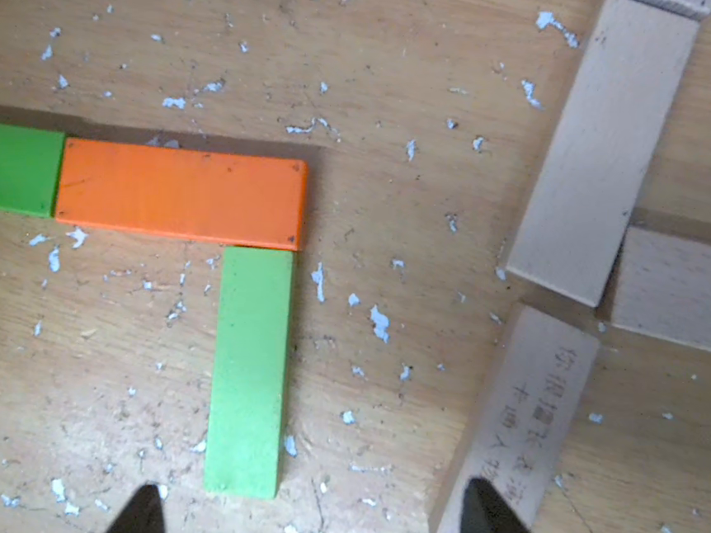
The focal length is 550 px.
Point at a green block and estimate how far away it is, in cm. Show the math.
Location: (254, 289)
Opposite edges: (213, 369), (285, 375)
Span in pixels = √((285 - 213)² + (375 - 369)²) = 72 px
True span ≈ 2.4 cm
Depth = focal length · true span / span in pixels = 550 · 2.4 / 72 = 18.3 cm
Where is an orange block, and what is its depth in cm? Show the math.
Location: (227, 199)
Opposite edges: (60, 181), (304, 206)
Span in pixels = √((304 - 60)² + (206 - 181)²) = 245 px
True span ≈ 8.9 cm
Depth = focal length · true span / span in pixels = 550 · 8.9 / 245 = 20.0 cm
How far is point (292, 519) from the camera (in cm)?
18.8
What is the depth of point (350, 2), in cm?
20.3
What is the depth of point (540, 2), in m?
0.193
